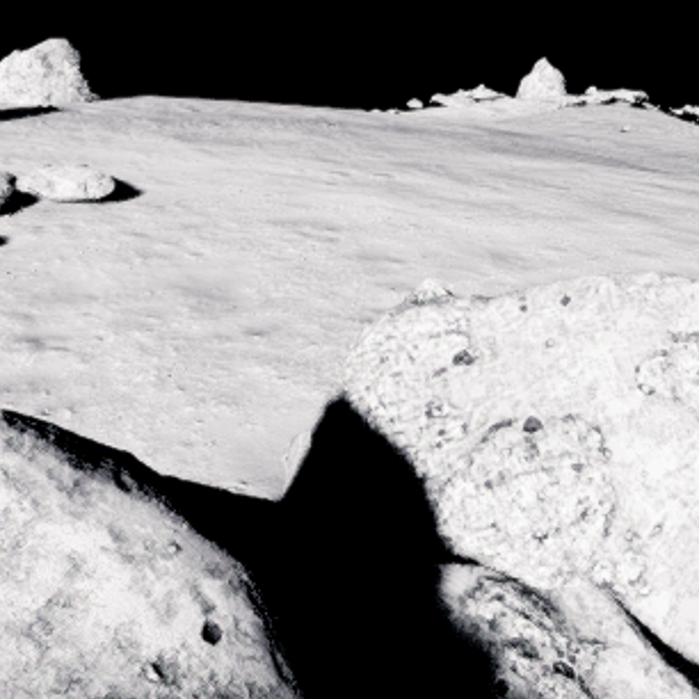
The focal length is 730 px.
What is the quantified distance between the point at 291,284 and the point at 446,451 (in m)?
5.53

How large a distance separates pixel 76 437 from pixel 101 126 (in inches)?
800

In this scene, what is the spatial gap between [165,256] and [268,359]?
3.59 meters

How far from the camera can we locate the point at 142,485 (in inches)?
81.8

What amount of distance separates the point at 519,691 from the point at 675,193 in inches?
564

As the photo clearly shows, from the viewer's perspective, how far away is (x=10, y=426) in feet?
6.39

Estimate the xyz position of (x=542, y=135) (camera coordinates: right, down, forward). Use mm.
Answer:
(6532, -7165, 24194)

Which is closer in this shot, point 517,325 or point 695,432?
point 695,432

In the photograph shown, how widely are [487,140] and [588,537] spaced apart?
19.3 meters

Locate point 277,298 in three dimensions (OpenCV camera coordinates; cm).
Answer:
(-85, -63, 903)

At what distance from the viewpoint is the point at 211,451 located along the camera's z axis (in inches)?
242

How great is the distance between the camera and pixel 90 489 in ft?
6.42

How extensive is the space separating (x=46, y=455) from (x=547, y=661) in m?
2.51

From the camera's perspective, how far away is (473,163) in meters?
17.4

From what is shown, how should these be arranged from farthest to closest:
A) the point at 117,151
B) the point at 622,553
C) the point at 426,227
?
the point at 117,151 > the point at 426,227 > the point at 622,553

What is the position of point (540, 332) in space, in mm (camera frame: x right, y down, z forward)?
(1166, -104, 4361)

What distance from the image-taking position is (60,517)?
1857mm

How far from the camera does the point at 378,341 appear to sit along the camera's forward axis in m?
4.73

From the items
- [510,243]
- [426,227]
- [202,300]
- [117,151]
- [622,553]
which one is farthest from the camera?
[117,151]

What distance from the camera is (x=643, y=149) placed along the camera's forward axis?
2269cm

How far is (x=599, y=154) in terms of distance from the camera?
20.7 meters

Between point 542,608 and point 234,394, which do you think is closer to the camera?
point 542,608

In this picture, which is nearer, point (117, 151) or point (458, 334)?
point (458, 334)
